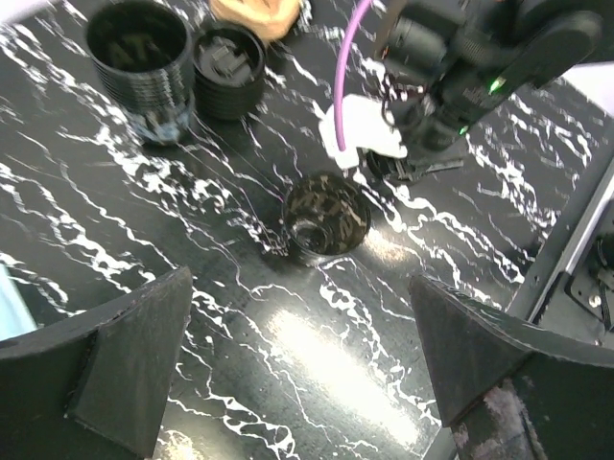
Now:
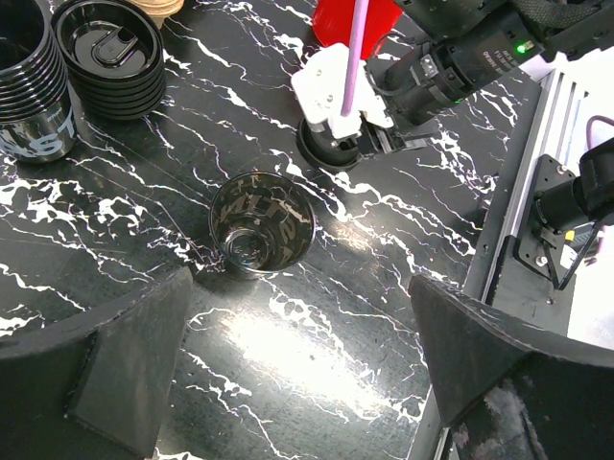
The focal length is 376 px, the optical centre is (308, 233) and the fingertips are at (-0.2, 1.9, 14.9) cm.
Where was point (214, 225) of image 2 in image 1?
[284, 215]
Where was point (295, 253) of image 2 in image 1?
[349, 247]
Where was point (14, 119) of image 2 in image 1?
[150, 108]
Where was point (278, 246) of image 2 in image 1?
[336, 241]
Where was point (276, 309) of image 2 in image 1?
[325, 295]
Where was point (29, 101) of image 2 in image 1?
[163, 95]
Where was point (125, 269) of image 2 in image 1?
[207, 239]
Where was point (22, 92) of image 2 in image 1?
[160, 88]
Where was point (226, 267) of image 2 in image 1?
[289, 252]
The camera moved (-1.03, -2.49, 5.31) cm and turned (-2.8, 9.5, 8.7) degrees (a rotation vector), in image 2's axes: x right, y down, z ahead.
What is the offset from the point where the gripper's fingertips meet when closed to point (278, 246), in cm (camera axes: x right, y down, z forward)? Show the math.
Same point in image 1: (336, 241)
Lens distortion: small
With the camera's turn undone = (336, 241) rotated by (2.8, -9.5, -8.7) degrees = (273, 223)
Disparity in y = 223 − 246 = -23 px
Pixels from centre = 223 − 233 = -10 px
Depth = (focal length × move down − pixels from centre × move ahead) ÷ disparity = (376 × (-2.49) − (-10) × 5.31) ÷ (-23) = (-936.24 − (-53.1)) ÷ (-23) = -883.14 ÷ (-23) = 38.4 cm
Right of the camera = (x − centre x) × depth ÷ focal length = (278 − 308) × 38.4 ÷ 376 = -3.1 cm
Down from the camera = (y − centre y) × depth ÷ focal length = (246 − 233) × 38.4 ÷ 376 = 1.3 cm
Offset = (right, down, depth) − fingertips = (-3.1, 1.3, 38.4) − (-0.2, 1.9, 14.9) = (-2.9, -0.6, 23.5) cm
Between the fingers? no
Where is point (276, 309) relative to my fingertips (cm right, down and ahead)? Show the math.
Same point in image 1: (325, 295)
Lens distortion: small
With the camera's turn undone = (325, 295) rotated by (2.8, -9.5, -8.7) degrees = (271, 278)
Disparity in y = 278 − 309 = -31 px
Pixels from centre = 278 − 233 = 45 px
Depth = (focal length × move down − pixels from centre × move ahead) ÷ disparity = (376 × (-2.49) − 45 × 5.31) ÷ (-31) = (-936.24 − 238.95) ÷ (-31) = -1175.19 ÷ (-31) = 37.9 cm
Right of the camera = (x − centre x) × depth ÷ focal length = (276 − 308) × 37.9 ÷ 376 = -3.2 cm
Down from the camera = (y − centre y) × depth ÷ focal length = (309 − 233) × 37.9 ÷ 376 = 7.7 cm
Offset = (right, down, depth) − fingertips = (-3.2, 7.7, 37.9) − (-0.2, 1.9, 14.9) = (-3.0, 5.8, 23.0) cm
Between the fingers? no
